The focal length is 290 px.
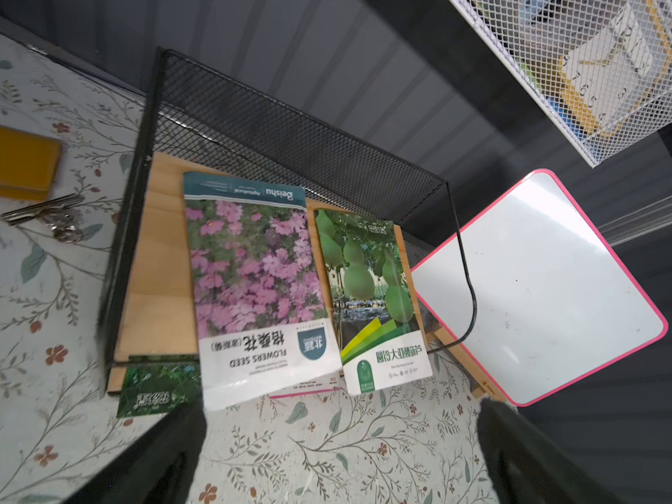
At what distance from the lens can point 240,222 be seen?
0.246 m

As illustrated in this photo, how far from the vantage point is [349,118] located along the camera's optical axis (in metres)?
0.488

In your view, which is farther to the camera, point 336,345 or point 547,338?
point 547,338

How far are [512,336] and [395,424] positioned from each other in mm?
261

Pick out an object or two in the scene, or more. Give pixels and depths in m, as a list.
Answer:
- flower seed bag (254,280): 0.236 m
- gourd seed bag (371,288): 0.314 m
- shelf (156,270): 0.203 m

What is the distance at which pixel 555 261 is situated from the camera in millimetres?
476

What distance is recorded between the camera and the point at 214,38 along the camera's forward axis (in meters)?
0.400

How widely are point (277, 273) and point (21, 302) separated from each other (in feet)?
0.838

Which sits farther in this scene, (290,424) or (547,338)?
(547,338)

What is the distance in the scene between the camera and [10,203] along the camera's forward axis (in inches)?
11.92

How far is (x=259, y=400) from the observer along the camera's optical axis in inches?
14.38

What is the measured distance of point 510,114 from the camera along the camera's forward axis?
0.466m

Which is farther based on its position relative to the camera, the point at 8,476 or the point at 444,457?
the point at 444,457

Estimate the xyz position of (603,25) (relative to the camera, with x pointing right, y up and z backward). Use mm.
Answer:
(237, 188, -257)

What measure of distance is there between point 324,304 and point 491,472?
0.190 metres

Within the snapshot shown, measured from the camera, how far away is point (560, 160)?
1.749 feet

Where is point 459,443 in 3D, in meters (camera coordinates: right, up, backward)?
(0.219, -0.321, -0.521)

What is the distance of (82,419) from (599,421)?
86.2 centimetres
